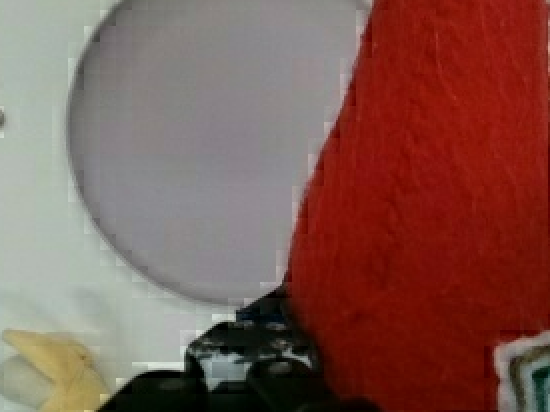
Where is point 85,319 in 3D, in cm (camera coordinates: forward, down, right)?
(42.3, 7.7, -12.9)

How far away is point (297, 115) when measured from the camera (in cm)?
41.5

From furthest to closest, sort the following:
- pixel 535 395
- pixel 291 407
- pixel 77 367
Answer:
pixel 77 367 → pixel 535 395 → pixel 291 407

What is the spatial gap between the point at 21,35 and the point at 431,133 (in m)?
0.364

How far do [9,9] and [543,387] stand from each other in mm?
412

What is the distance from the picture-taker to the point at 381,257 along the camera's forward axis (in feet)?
0.460

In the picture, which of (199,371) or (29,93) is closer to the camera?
(199,371)

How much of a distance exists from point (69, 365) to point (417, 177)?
1.134ft

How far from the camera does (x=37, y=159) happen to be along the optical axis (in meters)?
0.423

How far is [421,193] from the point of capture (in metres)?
0.138

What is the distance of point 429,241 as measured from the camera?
0.138 m

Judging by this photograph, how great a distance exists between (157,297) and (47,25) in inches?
7.87

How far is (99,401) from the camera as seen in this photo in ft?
1.368

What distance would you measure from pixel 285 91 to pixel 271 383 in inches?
12.80

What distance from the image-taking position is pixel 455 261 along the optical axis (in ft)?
0.449

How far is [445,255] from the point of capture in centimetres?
13.7

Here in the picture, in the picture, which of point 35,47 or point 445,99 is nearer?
point 445,99

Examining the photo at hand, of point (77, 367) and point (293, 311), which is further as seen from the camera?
point (77, 367)

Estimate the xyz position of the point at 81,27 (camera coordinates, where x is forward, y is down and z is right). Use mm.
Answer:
(419, -122, -132)

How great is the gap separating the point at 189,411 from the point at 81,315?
34.8cm

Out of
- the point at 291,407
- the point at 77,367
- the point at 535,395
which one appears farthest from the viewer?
the point at 77,367

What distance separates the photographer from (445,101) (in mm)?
139

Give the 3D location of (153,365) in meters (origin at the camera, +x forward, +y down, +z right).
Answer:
(0.424, 0.109, -0.083)
